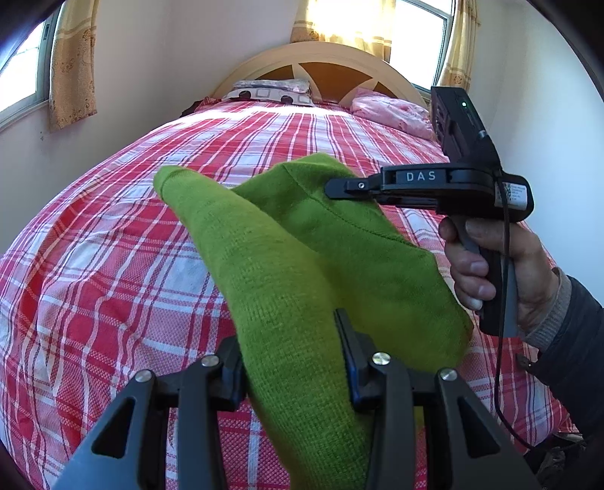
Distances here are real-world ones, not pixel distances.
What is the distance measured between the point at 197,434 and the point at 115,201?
38.4cm

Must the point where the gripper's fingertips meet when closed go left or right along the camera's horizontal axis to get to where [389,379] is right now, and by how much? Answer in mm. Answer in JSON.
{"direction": "right", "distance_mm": 33}

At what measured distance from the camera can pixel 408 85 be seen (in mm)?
1262

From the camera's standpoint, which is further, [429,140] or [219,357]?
[429,140]

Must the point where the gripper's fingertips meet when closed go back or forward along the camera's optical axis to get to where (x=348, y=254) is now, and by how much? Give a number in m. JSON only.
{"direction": "forward", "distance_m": 0.043}

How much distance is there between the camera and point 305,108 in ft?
3.765

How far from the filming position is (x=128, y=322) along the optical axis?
162 millimetres

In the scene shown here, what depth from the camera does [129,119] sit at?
110.6 centimetres

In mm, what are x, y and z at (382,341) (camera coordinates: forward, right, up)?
(141, 60, -58)

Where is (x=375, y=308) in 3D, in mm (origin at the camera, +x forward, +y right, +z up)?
(154, 57, -37)

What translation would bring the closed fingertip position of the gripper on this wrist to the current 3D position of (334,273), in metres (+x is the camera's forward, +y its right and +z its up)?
(0.035, 0.029, 0.022)

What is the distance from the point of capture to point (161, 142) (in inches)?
19.73

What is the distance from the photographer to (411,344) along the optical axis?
140 millimetres

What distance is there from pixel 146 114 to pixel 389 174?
6.552ft

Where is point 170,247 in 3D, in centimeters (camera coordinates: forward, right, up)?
(23.2, -14.0, 0.9)

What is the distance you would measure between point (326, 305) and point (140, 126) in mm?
1953

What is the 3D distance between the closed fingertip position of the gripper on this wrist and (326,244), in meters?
0.068

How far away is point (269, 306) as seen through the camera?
9.3 centimetres

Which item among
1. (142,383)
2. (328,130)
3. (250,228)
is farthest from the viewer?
(328,130)

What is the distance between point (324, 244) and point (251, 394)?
0.410 feet

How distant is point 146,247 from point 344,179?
227 millimetres

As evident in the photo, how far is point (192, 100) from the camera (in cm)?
149.2

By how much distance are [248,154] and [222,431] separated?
0.489 metres

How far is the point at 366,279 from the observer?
166 mm

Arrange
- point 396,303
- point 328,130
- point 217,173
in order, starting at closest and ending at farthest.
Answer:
1. point 396,303
2. point 217,173
3. point 328,130

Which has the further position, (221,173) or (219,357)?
(221,173)

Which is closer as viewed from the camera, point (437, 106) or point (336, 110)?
point (437, 106)
